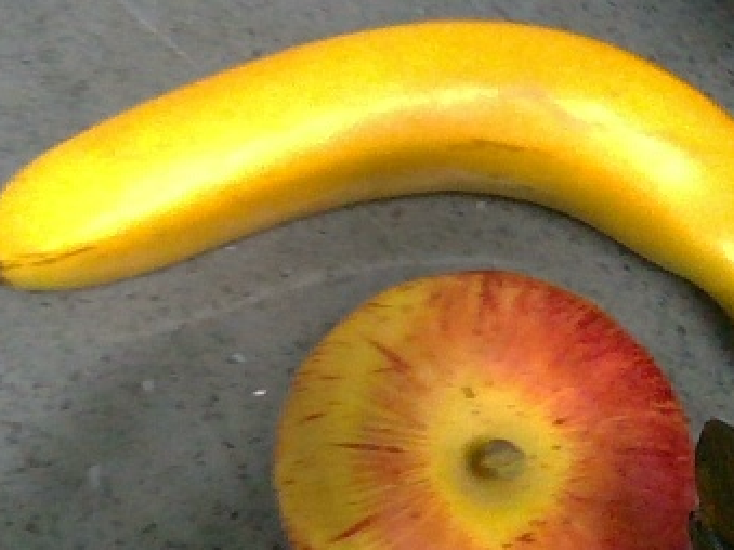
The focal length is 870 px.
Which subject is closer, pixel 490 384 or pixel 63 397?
pixel 490 384

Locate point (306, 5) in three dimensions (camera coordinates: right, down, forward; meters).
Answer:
(-0.019, -0.082, 0.261)

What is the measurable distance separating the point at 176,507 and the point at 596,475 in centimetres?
10.0

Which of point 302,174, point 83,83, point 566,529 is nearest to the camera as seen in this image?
point 566,529

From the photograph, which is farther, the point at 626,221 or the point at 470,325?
the point at 626,221

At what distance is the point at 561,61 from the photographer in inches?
7.93

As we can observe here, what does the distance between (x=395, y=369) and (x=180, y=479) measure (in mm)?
80

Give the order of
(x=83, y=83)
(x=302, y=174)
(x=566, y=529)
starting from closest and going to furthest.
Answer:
1. (x=566, y=529)
2. (x=302, y=174)
3. (x=83, y=83)

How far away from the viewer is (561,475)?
138 mm

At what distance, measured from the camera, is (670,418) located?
0.473 feet

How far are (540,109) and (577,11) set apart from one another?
76 millimetres

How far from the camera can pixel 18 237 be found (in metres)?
0.191

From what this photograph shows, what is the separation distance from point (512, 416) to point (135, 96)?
156mm

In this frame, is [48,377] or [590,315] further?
[48,377]

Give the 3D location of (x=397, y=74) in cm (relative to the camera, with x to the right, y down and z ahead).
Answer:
(0.6, -4.6, 19.9)

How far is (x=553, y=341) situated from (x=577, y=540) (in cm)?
3.1

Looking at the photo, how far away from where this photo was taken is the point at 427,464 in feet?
0.452

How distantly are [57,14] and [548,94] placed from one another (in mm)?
155

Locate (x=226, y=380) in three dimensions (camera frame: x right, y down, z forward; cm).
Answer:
(-3.5, 2.6, 20.9)

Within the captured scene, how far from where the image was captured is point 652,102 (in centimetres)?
20.1

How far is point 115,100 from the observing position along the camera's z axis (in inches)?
9.64

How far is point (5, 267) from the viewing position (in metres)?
0.192

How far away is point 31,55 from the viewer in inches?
9.91
